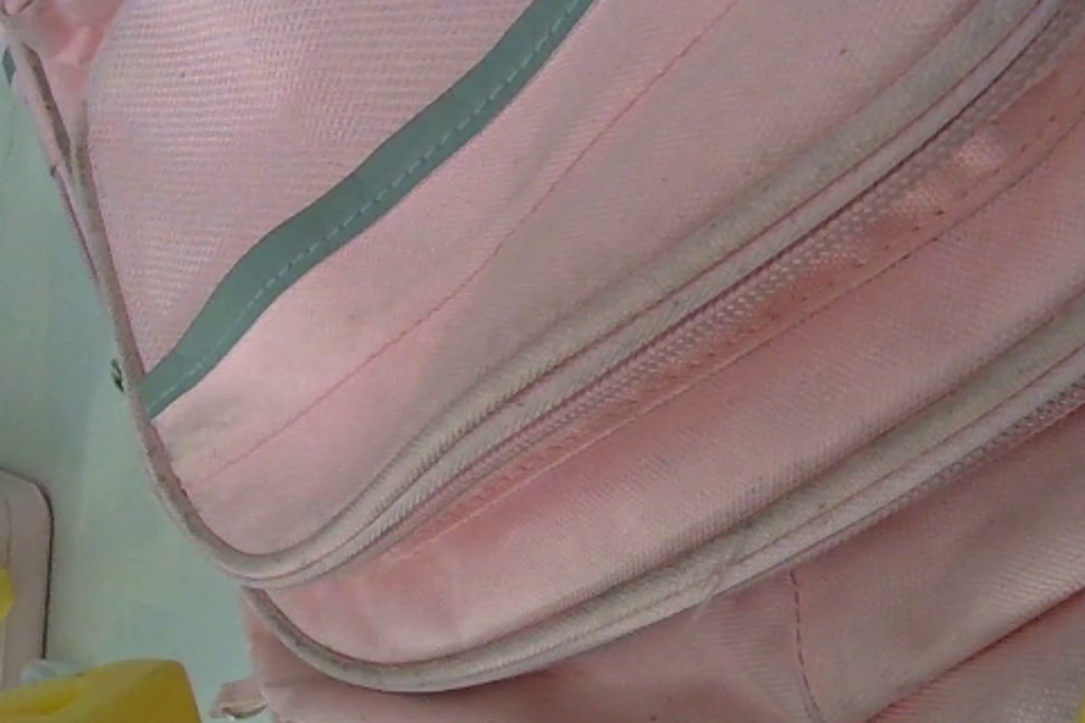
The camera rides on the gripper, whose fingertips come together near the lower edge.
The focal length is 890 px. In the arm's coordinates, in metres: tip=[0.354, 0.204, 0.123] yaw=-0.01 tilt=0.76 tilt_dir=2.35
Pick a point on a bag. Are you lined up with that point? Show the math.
Bag: at (730, 314)
Where the gripper would land if lowered straight down: (792, 635)
Offset right in the image ≈ 0.002 m
Offset up in the image ≈ 0.044 m
Image right, in the arm's axes = (cos(yaw), sin(yaw)) = (cos(-0.01), sin(-0.01)) = (1.000, -0.010)
Image up, in the arm's axes = (-sin(yaw), cos(yaw)) = (0.010, 1.000)
Move = offset right × image right + offset up × image up = 0.002 × (1.000, -0.010) + 0.044 × (0.010, 1.000) = (0.002, 0.044) m
New position = tip + move = (0.354, 0.204) + (0.002, 0.044) = (0.356, 0.248) m
Distance to move = √(0.002² + 0.044²) = 0.044 m
Lined up (within 0.02 m)? 0.044 ≥ 0.02, so no
